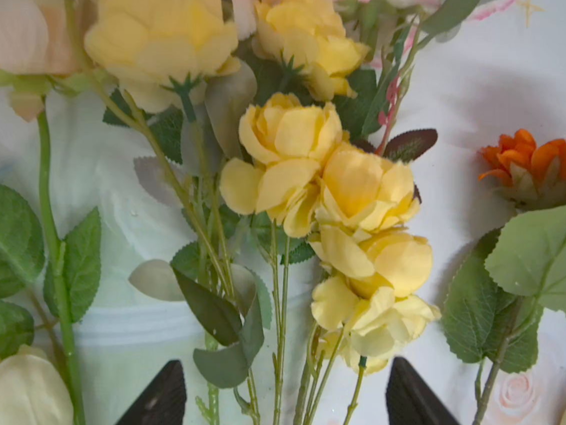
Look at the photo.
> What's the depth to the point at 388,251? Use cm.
Around 14.3 cm.
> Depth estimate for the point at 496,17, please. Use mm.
Around 244 mm.
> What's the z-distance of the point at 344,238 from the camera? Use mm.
Around 139 mm.
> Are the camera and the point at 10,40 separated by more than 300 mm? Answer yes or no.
No.
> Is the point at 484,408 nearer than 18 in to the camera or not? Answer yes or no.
Yes.
